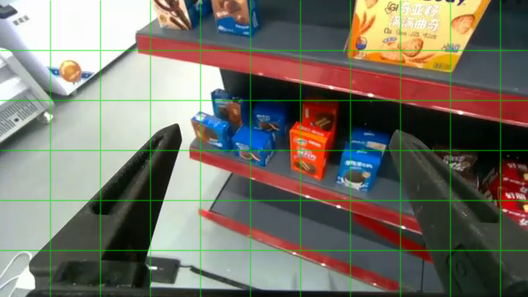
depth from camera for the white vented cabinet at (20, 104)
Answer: About 178 centimeters from the camera.
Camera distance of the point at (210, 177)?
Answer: The depth is 144 centimeters.
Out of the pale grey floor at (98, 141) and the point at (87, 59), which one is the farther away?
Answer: The point at (87, 59) sits farther back.
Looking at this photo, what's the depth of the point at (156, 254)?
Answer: 123 centimeters or so.
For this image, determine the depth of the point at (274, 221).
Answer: 122 centimeters, roughly.
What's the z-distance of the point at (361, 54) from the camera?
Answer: 48 centimeters from the camera.
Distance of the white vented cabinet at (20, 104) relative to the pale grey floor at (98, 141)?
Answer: Somewhere around 58 centimeters.
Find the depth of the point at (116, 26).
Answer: Estimated at 231 centimeters.
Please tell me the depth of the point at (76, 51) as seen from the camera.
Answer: That's 208 centimeters.
